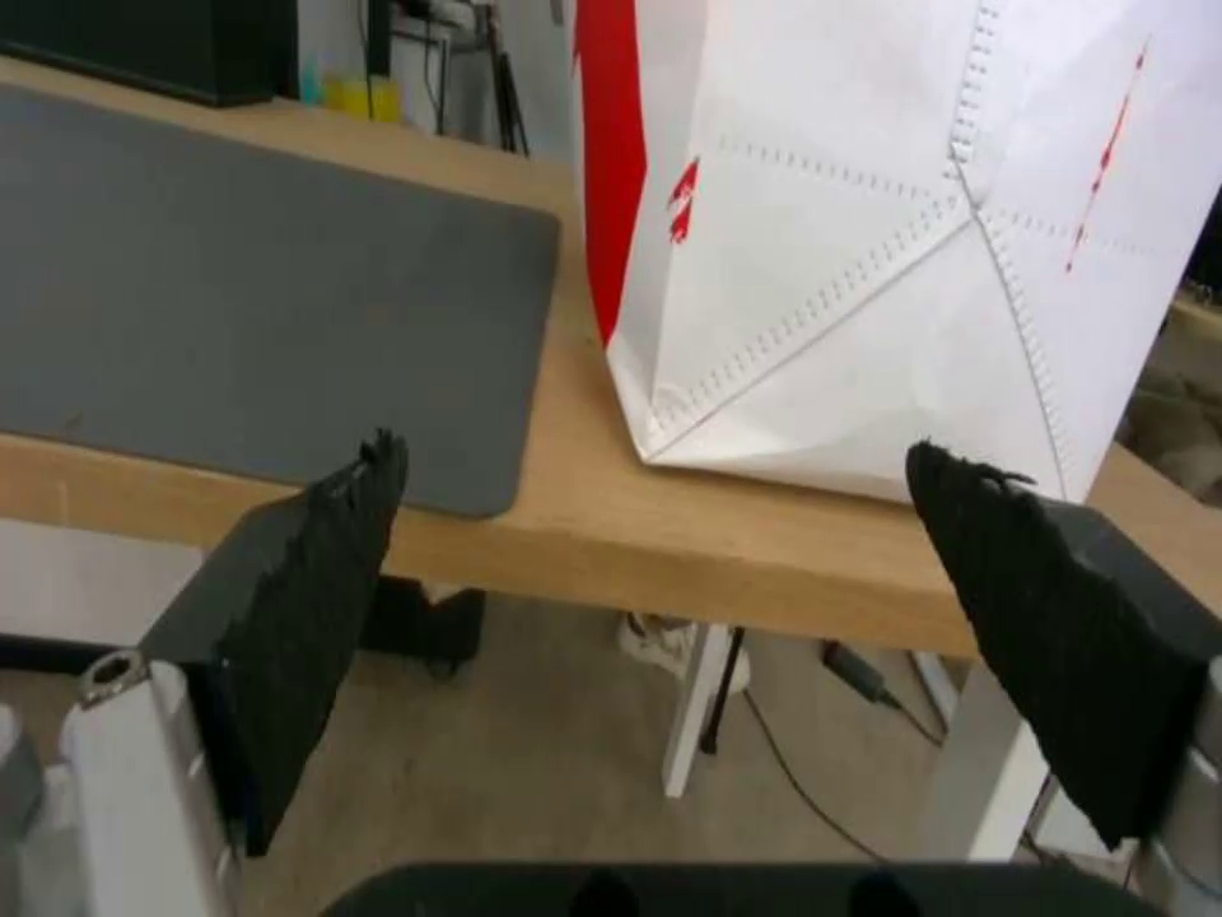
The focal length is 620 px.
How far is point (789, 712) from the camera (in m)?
1.311
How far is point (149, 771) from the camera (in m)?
0.063
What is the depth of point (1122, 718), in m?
0.079
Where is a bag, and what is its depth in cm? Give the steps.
Position in the image: (877, 242)
Edges: (587, 252), (1190, 252)
Size in pixels = 1190 - 587 = 603 px
Physical size ≈ 22.7 cm
Distance = focal length × physical size / size in pixels = 620 × 22.7 / 603 = 23.3 cm
